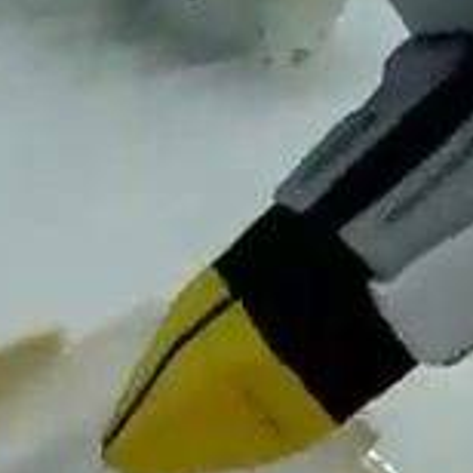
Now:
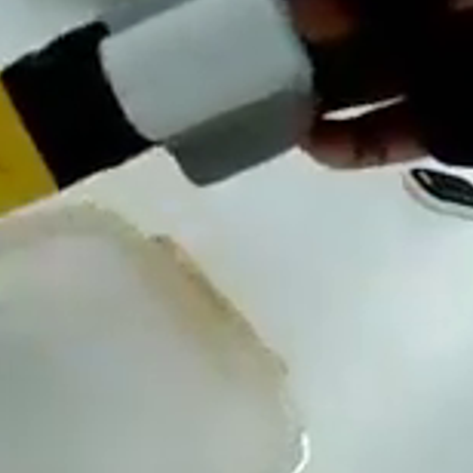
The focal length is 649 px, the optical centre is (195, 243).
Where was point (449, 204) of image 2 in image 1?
out of view
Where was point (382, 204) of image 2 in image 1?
hidden
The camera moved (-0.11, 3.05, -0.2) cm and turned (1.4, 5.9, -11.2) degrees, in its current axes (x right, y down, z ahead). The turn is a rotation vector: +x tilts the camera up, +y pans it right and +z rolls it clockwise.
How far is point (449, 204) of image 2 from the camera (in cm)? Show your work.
In image 1: out of view, so can't triangulate
Depth by eye ~ 56.0 cm
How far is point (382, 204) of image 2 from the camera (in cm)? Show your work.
In image 1: hidden, so can't triangulate
Depth by eye ~ 50.5 cm
